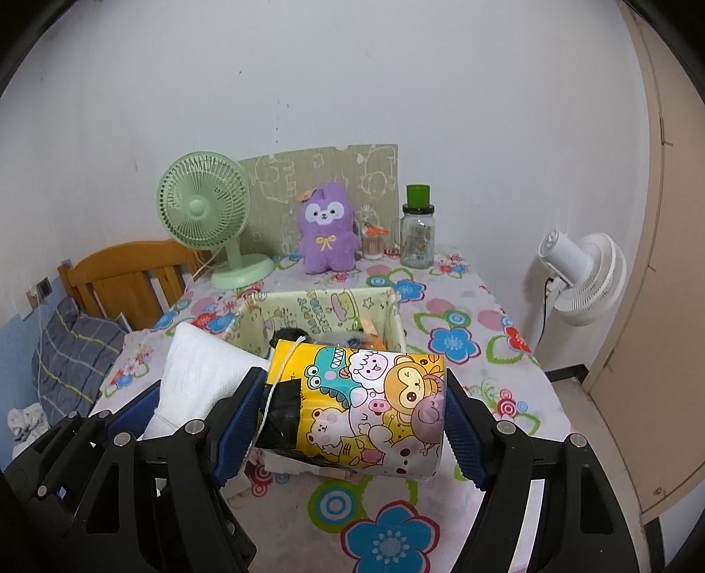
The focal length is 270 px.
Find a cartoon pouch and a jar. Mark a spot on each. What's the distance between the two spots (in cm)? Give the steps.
Cartoon pouch: pixel (366, 410), depth ≈ 9.4 cm
Jar: pixel (417, 233), depth ≈ 56.6 cm
Offset in the image plane ≈ 23.5 cm
Depth offset = 56.6 - 9.4 = 47.2 cm
Total distance = √(offset in the image plane² + depth offset²) = √(23.5² + 47.2²) = 52.7 cm
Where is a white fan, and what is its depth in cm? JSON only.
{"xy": [582, 277], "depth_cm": 53.3}
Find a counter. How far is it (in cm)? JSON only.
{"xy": [463, 308], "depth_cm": 45.9}
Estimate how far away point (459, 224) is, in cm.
68.8
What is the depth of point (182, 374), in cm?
11.3
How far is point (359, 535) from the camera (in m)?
0.17
